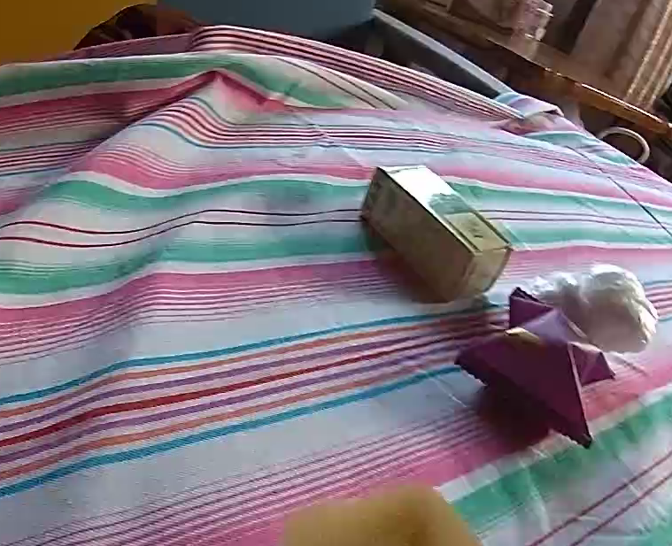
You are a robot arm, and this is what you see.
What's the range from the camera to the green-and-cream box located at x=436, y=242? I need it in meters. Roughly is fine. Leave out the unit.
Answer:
0.24
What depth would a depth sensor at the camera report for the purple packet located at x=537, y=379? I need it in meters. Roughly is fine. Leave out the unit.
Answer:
0.18
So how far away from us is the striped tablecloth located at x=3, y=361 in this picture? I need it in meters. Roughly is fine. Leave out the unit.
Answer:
0.15
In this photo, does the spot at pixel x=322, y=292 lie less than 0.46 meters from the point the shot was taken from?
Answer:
Yes.
